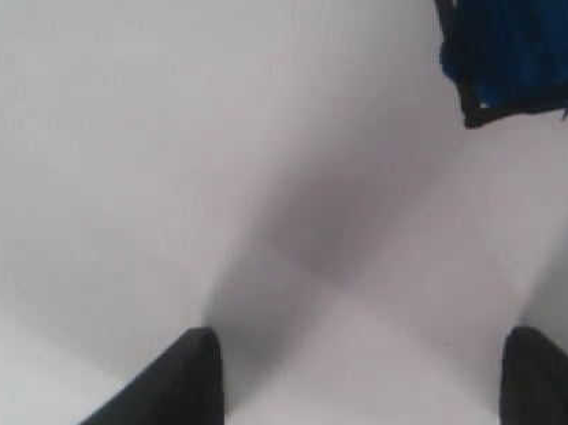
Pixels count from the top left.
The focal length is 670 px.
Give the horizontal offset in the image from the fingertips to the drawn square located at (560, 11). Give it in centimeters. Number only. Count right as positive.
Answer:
3
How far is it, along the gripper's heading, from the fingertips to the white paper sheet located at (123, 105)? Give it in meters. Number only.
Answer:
0.01
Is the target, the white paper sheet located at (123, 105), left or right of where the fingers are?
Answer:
left
